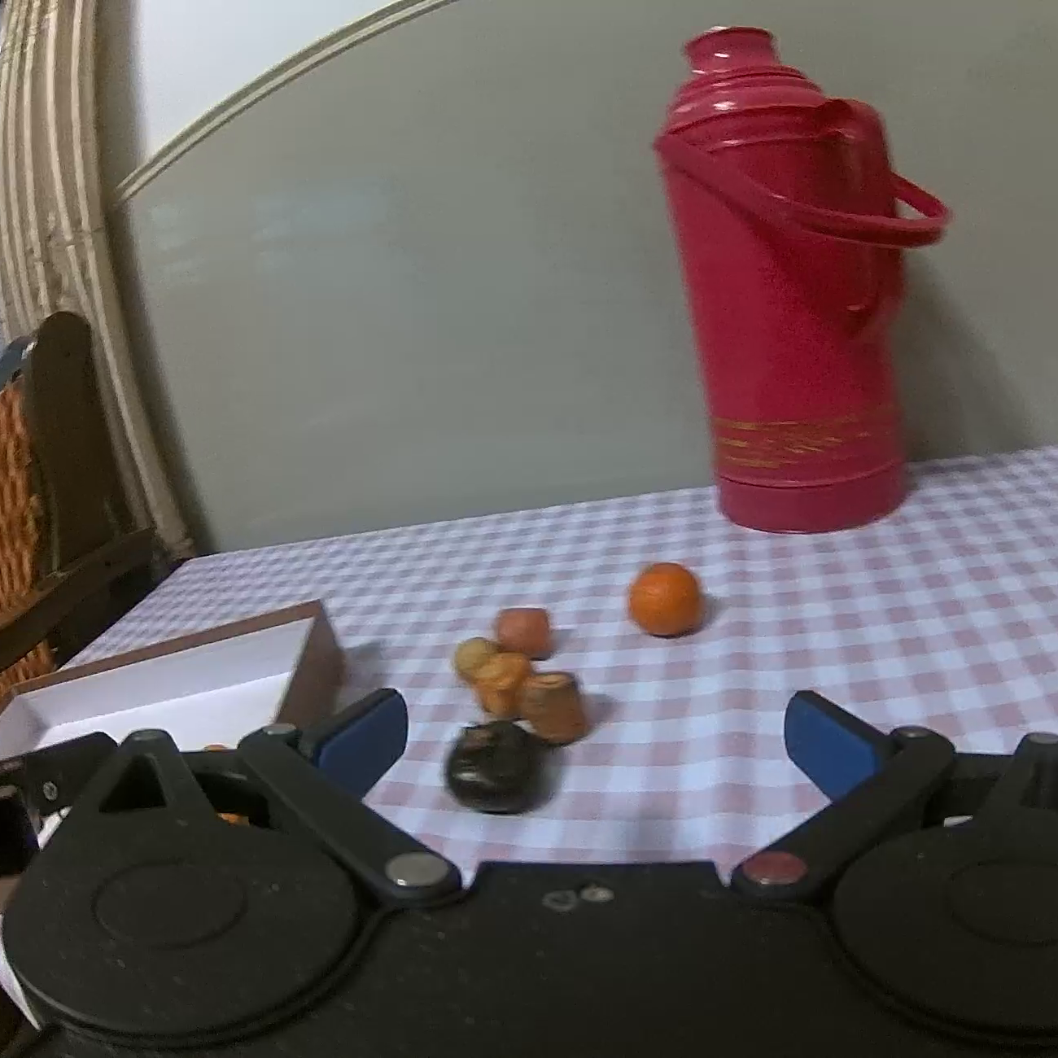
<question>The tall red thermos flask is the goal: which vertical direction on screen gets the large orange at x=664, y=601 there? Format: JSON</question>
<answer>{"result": "up"}</answer>
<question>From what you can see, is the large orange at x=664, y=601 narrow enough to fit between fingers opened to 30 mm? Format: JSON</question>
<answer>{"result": false}</answer>
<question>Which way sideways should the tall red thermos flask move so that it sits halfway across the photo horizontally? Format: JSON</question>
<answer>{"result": "left"}</answer>
